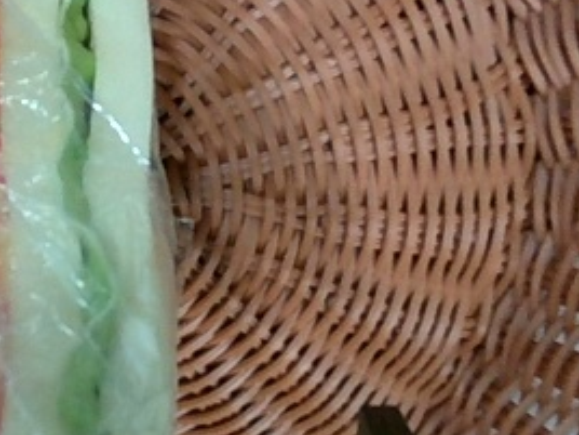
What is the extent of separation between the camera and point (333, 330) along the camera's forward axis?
222 mm

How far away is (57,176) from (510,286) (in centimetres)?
12.6

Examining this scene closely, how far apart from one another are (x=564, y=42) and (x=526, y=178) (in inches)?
1.49

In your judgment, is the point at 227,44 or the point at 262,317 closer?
the point at 227,44

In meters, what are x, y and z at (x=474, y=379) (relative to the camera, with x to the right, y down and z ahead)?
(0.048, 0.042, 0.225)

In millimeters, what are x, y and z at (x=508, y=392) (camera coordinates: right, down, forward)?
(55, 44, 219)

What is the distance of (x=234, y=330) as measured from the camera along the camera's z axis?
22.0cm

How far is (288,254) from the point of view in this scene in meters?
0.21

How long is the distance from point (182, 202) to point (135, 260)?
58 millimetres

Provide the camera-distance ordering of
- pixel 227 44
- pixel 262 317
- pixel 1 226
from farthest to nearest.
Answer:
pixel 262 317 → pixel 227 44 → pixel 1 226

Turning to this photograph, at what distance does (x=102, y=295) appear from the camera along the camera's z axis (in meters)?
0.15

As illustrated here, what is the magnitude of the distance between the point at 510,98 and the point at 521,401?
75 mm

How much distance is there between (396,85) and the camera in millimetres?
203

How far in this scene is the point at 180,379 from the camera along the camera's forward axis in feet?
0.74

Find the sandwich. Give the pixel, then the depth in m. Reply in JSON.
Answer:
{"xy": [24, 340], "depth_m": 0.138}

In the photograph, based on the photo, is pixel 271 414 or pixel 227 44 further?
pixel 271 414

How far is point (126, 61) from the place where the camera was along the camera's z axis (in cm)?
16.5

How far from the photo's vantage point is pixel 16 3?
0.520ft
